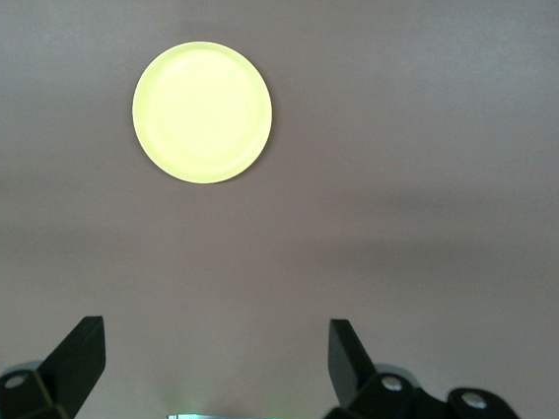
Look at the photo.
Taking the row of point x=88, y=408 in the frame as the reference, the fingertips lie above it.
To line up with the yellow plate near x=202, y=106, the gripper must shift left.
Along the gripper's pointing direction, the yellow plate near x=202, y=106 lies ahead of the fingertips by 36.4 cm.
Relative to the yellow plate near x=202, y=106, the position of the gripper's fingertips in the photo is lower.
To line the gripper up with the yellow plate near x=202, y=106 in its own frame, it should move 4.4 cm to the left and 12.9 cm up.
